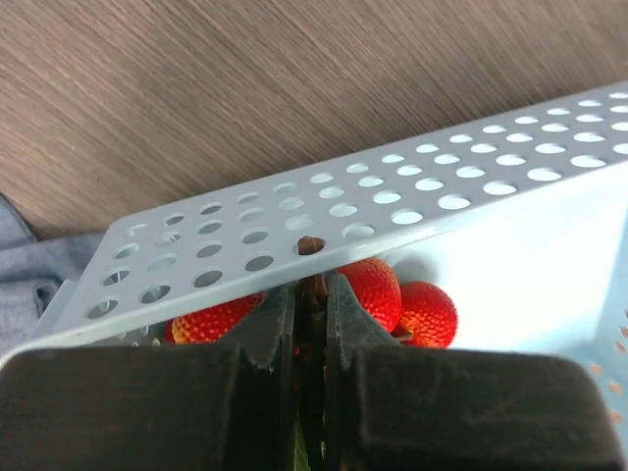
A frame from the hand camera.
the surface at <2, 154> → the surface at <376, 159> length:
16.9 centimeters.
depth reading for the surface at <376, 159>:
17.5 centimeters.
camera-to-surface at <399, 59> distance:
18.5 centimeters.
the surface at <471, 314> or the surface at <398, 53> in front:
The surface at <398, 53>.
depth difference (the surface at <529, 236> farther than the surface at <372, 215>):
10.3 centimeters.
the surface at <2, 154> distance to camera:
17.2 centimeters.
direct distance the surface at <529, 236>–the surface at <471, 314>:
6.0 centimeters.
